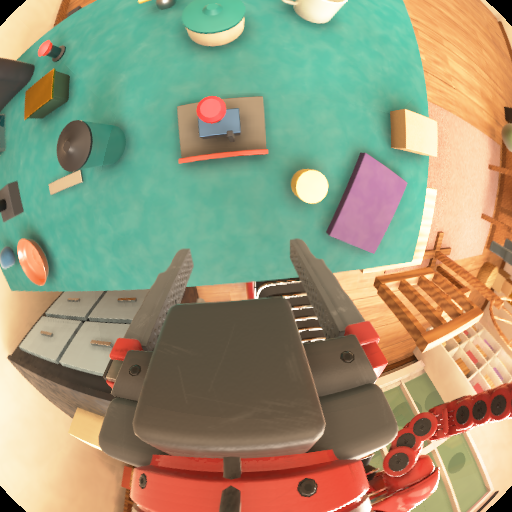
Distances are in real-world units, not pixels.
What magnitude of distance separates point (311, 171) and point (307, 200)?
0.061 meters

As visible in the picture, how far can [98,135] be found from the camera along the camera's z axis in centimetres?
25.5

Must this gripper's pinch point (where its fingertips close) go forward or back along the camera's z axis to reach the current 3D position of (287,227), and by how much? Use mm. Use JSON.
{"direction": "forward", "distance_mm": 315}

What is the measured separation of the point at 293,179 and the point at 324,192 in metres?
0.071

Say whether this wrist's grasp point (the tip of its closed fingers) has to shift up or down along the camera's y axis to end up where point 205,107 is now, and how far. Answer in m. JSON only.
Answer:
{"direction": "up", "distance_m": 0.192}

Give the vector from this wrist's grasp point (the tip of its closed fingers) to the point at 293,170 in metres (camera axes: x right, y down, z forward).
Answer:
(0.095, -0.185, 0.255)

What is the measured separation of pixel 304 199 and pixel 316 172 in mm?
61

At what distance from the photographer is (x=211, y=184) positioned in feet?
1.395

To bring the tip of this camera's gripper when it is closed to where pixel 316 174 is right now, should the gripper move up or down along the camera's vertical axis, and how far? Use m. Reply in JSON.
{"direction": "up", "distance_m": 0.160}

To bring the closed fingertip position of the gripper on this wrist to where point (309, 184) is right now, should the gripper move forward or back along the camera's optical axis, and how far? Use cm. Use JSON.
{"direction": "forward", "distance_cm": 21.8}

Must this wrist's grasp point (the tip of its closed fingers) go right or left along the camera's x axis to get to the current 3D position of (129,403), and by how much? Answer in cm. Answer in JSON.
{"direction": "left", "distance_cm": 2.3}

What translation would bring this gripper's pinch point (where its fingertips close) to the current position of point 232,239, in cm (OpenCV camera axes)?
(-4.3, -3.7, 31.9)

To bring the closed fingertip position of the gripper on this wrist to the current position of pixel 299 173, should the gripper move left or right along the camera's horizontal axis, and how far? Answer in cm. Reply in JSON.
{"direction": "right", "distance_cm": 10.2}

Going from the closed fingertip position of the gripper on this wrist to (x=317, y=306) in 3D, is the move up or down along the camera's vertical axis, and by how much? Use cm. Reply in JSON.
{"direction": "down", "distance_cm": 2.9}

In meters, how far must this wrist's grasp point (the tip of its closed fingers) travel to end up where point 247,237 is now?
0.322

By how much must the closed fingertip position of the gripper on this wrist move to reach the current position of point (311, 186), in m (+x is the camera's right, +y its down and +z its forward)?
(0.124, -0.136, 0.220)

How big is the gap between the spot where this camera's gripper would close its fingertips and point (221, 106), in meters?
0.203

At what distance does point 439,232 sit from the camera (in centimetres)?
138.2

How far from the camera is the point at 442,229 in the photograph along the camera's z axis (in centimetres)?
139.5

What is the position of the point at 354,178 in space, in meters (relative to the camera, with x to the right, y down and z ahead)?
(0.225, -0.177, 0.415)
